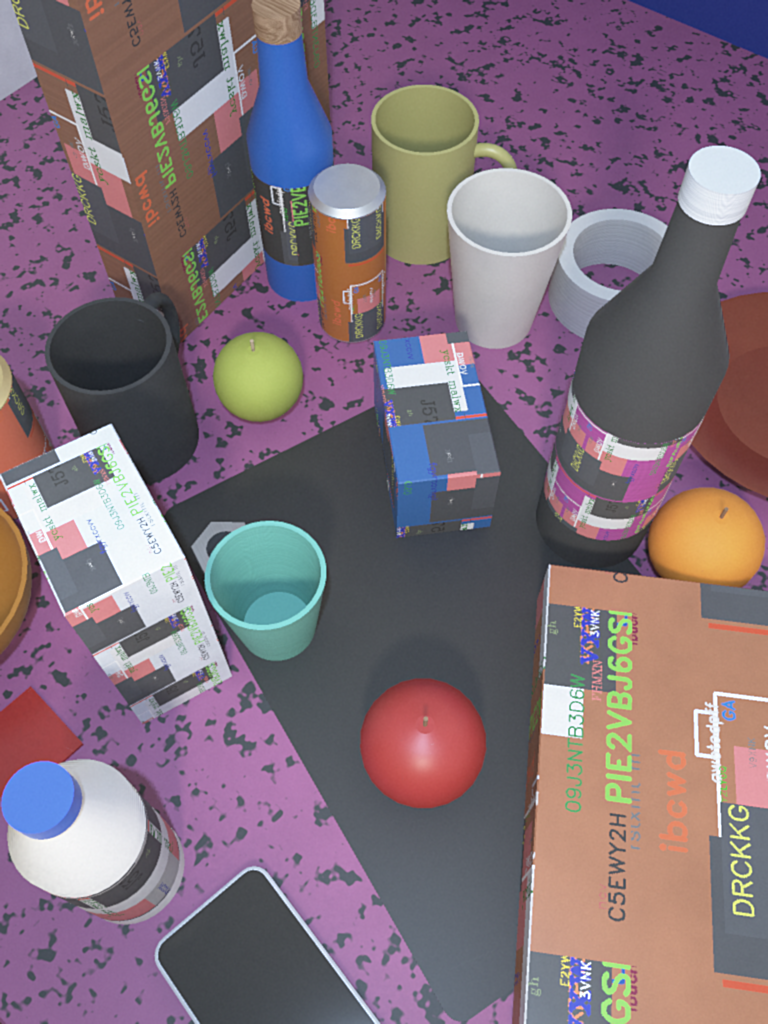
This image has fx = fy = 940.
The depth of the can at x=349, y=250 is 65.3 cm.
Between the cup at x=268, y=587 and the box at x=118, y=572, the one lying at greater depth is the cup.
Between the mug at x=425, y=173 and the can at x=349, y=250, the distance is 10.3 cm.
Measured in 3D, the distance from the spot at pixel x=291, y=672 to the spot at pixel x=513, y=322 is 31.0 cm.
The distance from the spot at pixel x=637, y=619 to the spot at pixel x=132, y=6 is 45.8 cm.
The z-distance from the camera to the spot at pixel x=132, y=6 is 53.1 cm.
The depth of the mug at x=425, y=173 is 70.4 cm.
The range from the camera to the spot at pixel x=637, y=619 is 56.5 cm.
